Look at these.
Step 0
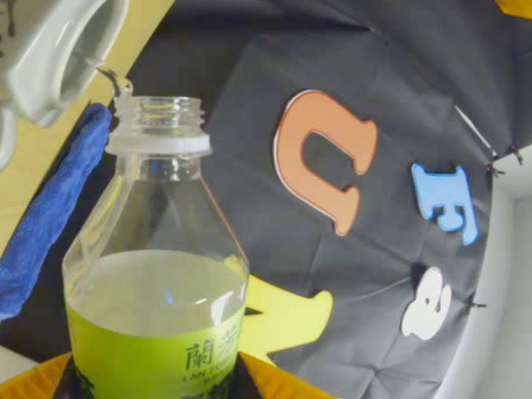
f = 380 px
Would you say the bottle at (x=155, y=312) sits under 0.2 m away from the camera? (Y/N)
Y
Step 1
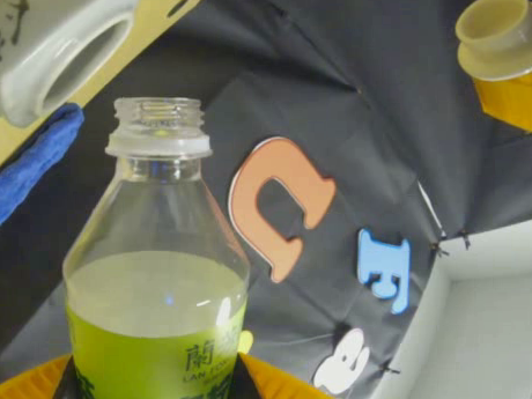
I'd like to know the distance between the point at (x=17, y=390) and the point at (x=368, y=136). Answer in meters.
1.153 m
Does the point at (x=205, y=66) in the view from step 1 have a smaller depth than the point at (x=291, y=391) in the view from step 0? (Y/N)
N
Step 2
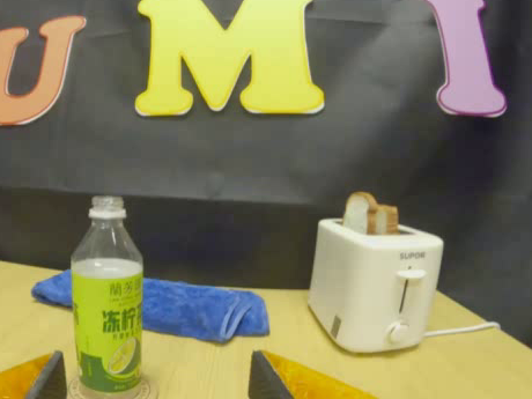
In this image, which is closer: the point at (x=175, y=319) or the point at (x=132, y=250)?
the point at (x=132, y=250)
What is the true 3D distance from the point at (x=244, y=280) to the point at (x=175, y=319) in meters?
0.219 m
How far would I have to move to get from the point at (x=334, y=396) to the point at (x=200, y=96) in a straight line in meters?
0.607 m
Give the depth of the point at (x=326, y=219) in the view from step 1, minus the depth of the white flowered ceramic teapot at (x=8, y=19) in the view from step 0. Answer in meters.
0.925 m
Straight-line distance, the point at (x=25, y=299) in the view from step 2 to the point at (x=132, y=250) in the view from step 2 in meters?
0.342 m
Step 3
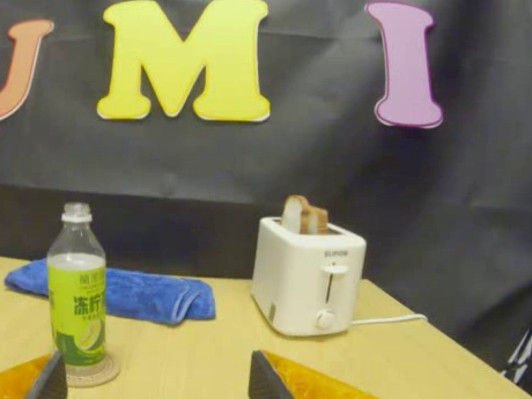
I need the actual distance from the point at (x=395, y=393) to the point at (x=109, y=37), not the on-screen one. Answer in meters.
0.845 m
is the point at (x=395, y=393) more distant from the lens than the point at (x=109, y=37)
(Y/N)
N
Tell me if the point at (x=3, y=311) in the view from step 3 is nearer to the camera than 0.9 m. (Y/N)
Y
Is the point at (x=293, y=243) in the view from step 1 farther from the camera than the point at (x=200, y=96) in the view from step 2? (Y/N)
Y
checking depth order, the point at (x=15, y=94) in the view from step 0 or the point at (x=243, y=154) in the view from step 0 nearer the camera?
the point at (x=15, y=94) in the view from step 0
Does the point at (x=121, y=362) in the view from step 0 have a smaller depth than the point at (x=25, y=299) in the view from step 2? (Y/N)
Y
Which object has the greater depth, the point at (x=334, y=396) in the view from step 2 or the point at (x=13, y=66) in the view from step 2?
the point at (x=13, y=66) in the view from step 2
